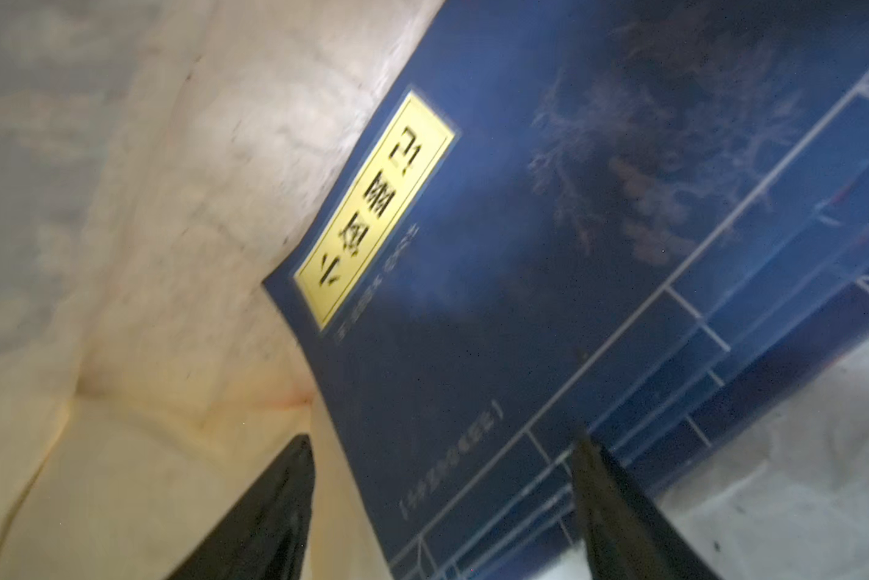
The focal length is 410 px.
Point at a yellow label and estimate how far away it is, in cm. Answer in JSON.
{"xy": [417, 139], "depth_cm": 14.3}
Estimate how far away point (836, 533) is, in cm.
9.8
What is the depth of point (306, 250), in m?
0.169
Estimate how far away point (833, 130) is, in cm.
7.5
